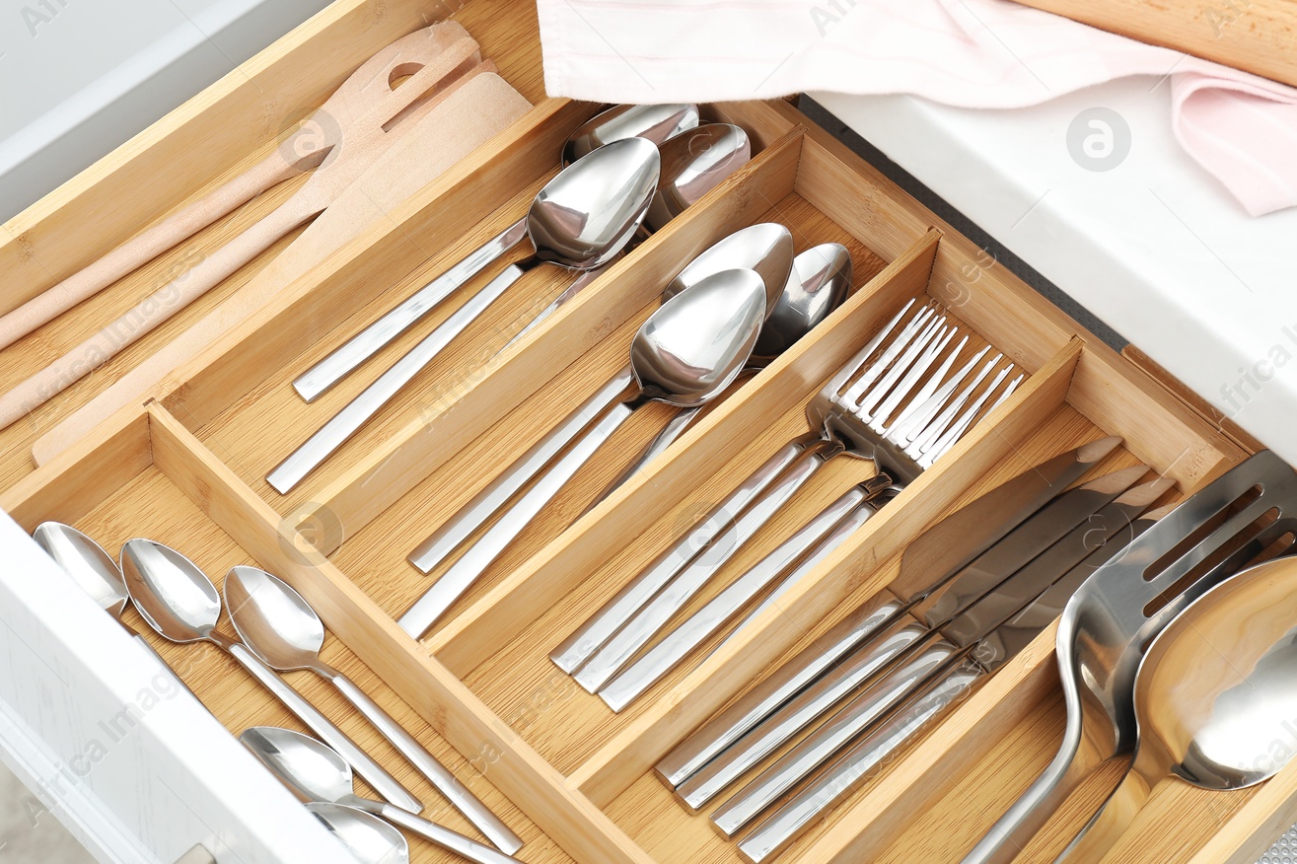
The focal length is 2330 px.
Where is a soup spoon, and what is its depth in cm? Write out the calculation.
Pixel: (494, 495)
Edges: (418, 568), (781, 227)
Apparent size = √((781 - 418)² + (568 - 227)²) = 498 px
True size ≈ 19.0 cm
Depth = focal length × true size / apparent size = 2330 × 19.0 / 498 = 88.9 cm
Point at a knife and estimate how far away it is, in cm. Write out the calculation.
Pixel: (894, 598)
Edges: (663, 777), (1117, 437)
Apparent size = √((1117 - 663)² + (777 - 437)²) = 567 px
True size ≈ 21.0 cm
Depth = focal length × true size / apparent size = 2330 × 21.0 / 567 = 86.3 cm
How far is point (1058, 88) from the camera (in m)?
0.769
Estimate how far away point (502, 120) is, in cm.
94.0
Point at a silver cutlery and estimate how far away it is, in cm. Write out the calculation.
Pixel: (914, 627)
Edges: (682, 798), (1141, 467)
Apparent size = √((1141 - 682)² + (798 - 467)²) = 566 px
True size ≈ 20.7 cm
Depth = focal length × true size / apparent size = 2330 × 20.7 / 566 = 85.2 cm
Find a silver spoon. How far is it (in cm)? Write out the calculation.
Pixel: (554, 235)
Edges: (273, 487), (655, 150)
Apparent size = √((655 - 273)² + (487 - 150)²) = 509 px
True size ≈ 19.9 cm
Depth = focal length × true size / apparent size = 2330 × 19.9 / 509 = 91.1 cm
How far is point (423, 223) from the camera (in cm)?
90.5
